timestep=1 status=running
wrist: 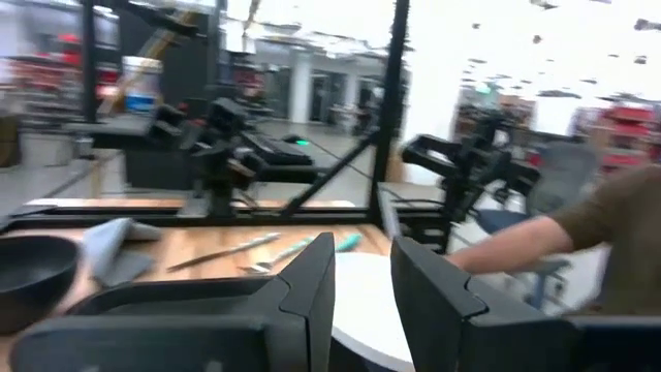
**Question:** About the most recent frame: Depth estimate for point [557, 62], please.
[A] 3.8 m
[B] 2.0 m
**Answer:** [A] 3.8 m

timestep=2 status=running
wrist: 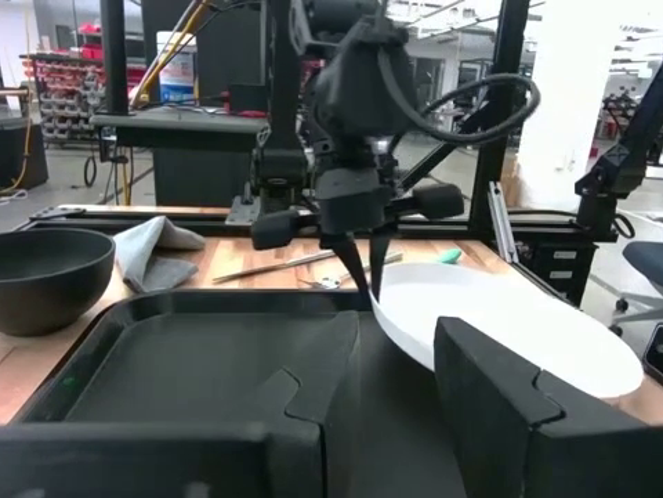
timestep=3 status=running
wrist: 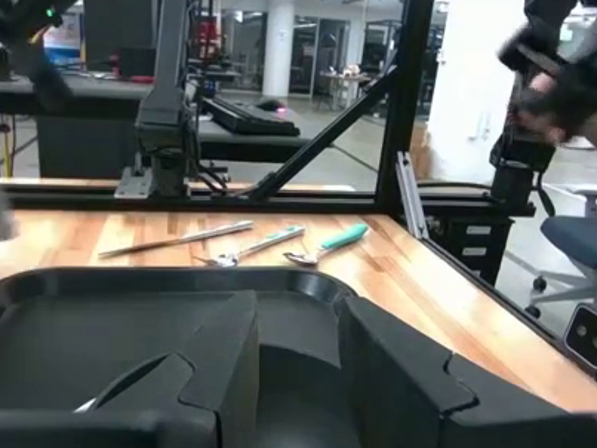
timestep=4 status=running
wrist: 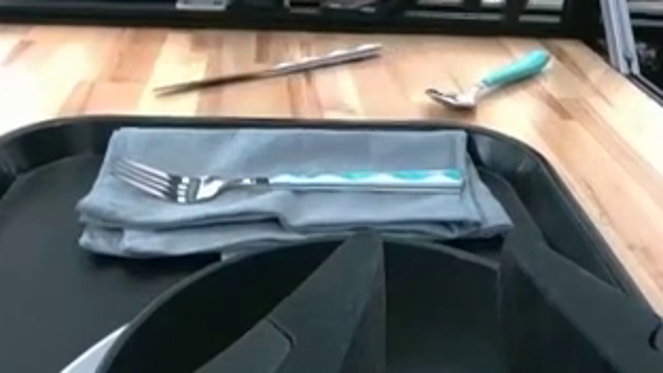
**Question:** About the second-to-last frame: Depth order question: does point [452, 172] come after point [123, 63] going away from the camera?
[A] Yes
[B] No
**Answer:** [A] Yes

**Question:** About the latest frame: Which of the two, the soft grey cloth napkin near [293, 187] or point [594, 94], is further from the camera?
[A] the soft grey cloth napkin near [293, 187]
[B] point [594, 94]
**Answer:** [B] point [594, 94]

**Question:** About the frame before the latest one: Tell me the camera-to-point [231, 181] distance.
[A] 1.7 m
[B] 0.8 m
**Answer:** [B] 0.8 m

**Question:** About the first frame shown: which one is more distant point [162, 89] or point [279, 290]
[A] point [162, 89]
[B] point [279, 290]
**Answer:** [A] point [162, 89]

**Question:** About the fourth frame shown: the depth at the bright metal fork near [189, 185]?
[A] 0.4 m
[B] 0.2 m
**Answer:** [A] 0.4 m

